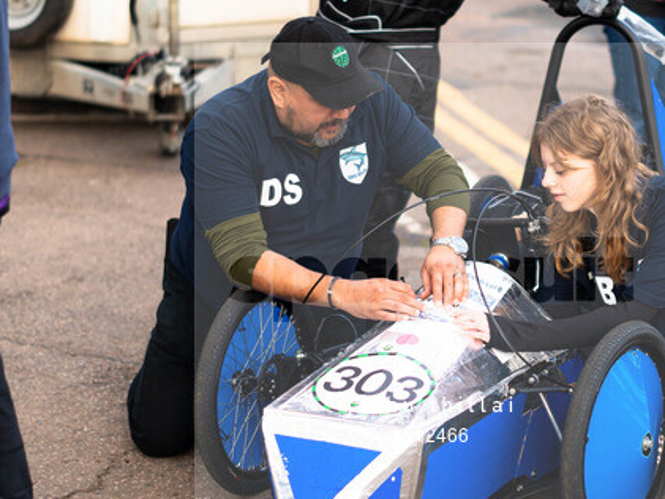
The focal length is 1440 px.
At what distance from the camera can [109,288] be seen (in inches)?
221

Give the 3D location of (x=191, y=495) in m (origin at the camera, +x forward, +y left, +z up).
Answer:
(4.01, 0.39, -0.68)

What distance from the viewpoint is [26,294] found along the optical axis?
18.2 feet

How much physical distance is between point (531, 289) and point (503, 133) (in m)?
4.04

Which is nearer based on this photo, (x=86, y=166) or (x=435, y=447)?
(x=435, y=447)

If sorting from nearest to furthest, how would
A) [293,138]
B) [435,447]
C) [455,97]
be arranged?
[435,447] → [293,138] → [455,97]

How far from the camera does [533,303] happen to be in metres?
3.74

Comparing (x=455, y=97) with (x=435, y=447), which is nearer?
(x=435, y=447)

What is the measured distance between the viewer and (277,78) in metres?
3.79

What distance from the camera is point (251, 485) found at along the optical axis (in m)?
3.95

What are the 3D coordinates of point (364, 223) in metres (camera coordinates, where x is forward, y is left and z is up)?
(4.15, -0.09, 0.07)

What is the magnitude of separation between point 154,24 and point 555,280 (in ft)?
12.8

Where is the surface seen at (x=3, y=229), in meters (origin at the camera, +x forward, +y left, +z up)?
(6.34, 1.41, 0.08)

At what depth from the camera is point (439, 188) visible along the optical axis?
4114 millimetres

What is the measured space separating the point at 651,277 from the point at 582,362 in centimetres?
29

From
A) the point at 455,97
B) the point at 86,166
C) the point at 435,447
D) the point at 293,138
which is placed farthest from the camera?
the point at 455,97

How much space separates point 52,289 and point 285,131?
1980 mm

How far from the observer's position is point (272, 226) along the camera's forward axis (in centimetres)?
397

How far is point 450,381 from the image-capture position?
3.43m

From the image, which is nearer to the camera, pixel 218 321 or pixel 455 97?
pixel 218 321

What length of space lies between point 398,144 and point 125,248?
220 cm

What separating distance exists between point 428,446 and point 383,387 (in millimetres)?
196

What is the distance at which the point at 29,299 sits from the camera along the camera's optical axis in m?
5.49
